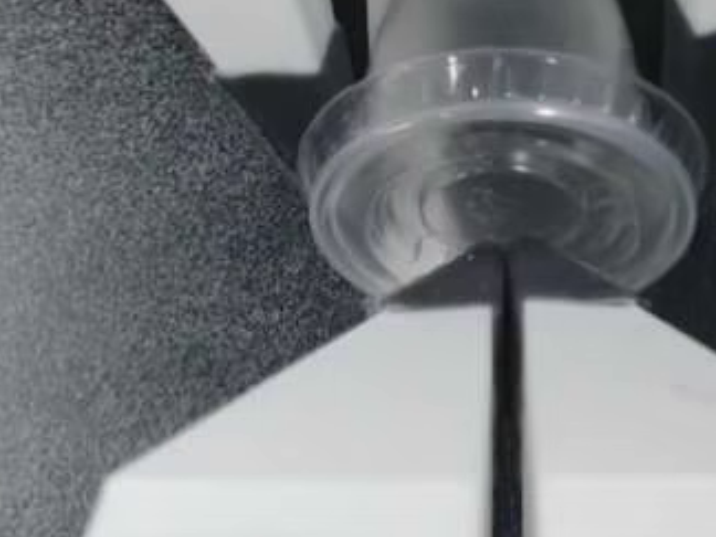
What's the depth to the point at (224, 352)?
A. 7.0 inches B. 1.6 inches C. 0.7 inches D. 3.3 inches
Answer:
A
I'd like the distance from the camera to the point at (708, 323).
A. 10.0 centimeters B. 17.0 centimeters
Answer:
B
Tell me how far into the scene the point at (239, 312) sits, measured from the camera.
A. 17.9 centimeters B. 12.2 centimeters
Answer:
A
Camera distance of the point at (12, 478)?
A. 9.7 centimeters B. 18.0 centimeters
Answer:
B
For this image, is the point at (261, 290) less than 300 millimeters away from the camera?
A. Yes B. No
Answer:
A
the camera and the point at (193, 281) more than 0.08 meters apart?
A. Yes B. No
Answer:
A
